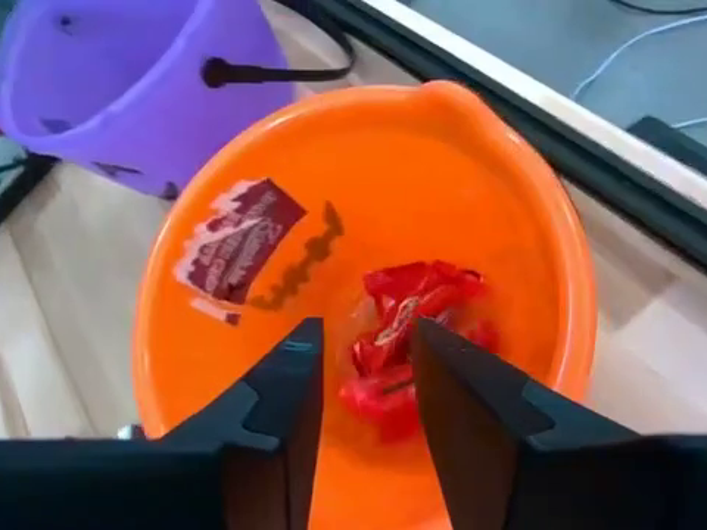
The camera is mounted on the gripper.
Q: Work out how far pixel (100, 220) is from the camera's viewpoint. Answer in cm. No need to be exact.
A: approximately 42 cm
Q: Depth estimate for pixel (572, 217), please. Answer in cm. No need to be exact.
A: approximately 14 cm
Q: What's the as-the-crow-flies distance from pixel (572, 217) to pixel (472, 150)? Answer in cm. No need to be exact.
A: approximately 4 cm
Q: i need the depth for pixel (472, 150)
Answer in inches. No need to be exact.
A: approximately 7 in
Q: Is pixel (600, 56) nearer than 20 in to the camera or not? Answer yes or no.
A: no
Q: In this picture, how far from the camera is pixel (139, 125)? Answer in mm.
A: approximately 252 mm
